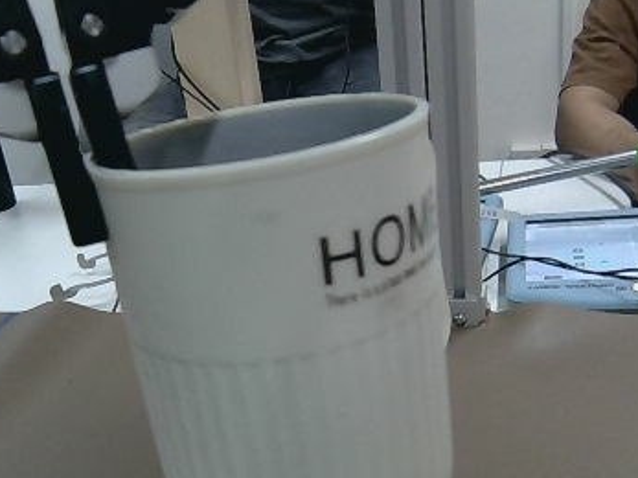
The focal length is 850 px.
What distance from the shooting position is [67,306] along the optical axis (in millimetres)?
775

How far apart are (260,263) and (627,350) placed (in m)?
0.432

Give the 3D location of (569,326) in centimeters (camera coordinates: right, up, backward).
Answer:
(18.5, -6.5, -63.9)

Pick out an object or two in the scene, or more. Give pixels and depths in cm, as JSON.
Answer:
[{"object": "cup", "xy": [296, 352], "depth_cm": 25.2}]

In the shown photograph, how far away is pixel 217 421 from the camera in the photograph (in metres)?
0.264

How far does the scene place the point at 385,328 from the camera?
262 mm

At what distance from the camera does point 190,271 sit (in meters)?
0.247

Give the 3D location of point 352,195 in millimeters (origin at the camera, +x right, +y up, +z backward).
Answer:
(9, 12, -246)

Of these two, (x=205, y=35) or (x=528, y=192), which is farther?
(x=205, y=35)

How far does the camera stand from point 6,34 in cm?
23.9

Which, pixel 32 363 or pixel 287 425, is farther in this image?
pixel 32 363

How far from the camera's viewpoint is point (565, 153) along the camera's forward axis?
51.52 inches

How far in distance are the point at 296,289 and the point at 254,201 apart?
29 mm

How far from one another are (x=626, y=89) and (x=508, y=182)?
0.428 m

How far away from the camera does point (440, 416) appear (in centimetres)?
29.3

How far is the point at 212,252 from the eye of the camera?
0.243 meters

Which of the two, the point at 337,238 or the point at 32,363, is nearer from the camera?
the point at 337,238

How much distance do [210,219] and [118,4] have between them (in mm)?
67
